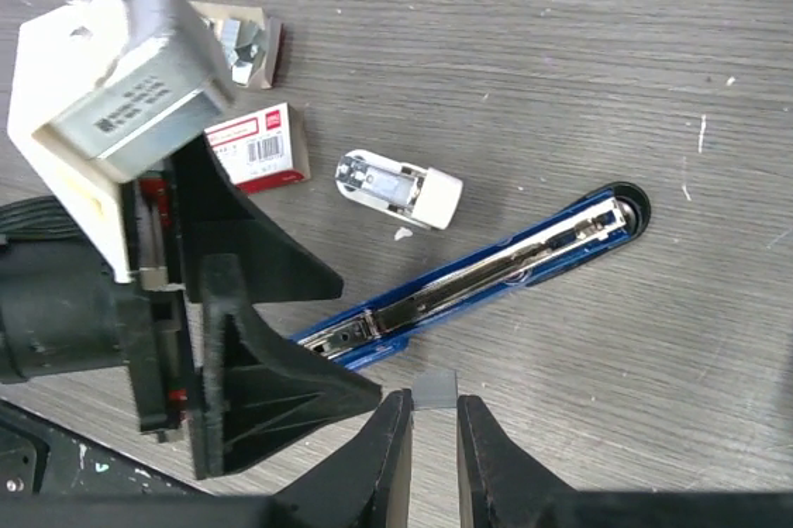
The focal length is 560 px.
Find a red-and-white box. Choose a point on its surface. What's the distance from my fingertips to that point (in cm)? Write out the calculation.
Where the fingertips would meet: at (435, 406), depth: about 14.9 cm
Red-and-white box: at (261, 147), depth: about 31.0 cm
Ahead = object depth - fingertip depth = 31.0 - 14.9 = 16.1 cm
Right of the fingertips: about -10.0 cm
Down from the fingertips: about -12.6 cm
Straight-line distance = sqrt(ahead^2 + right^2 + down^2) = sqrt(16.1^2 + (-10.0)^2 + (-12.6)^2) = 22.8 cm
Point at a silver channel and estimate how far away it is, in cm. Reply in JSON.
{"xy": [511, 264], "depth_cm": 25.9}
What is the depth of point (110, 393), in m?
0.383
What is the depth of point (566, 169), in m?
0.271
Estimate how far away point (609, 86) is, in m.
0.262
